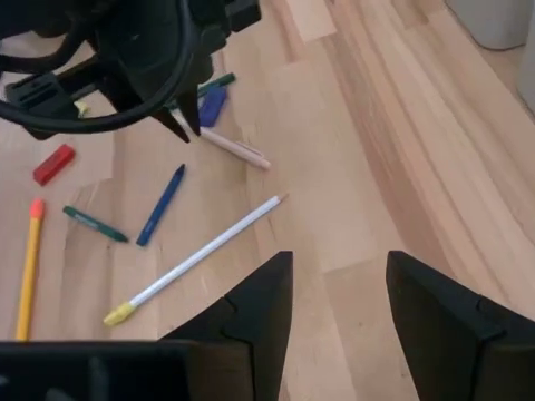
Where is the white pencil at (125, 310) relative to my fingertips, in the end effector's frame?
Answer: Left by 16.4 cm, down by 13.0 cm and forward by 14.8 cm.
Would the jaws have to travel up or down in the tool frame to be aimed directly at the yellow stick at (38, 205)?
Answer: Down.
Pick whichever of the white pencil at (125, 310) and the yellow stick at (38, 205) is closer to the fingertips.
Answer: The white pencil.
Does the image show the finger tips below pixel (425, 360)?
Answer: No.
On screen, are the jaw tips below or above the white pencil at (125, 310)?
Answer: Above.
